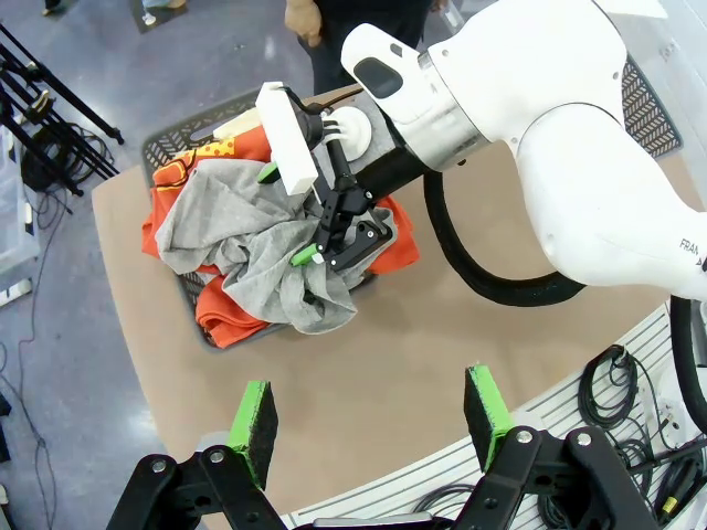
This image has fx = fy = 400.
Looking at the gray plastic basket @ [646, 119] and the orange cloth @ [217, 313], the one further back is the gray plastic basket.
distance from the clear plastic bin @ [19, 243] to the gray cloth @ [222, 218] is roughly 1525 millimeters
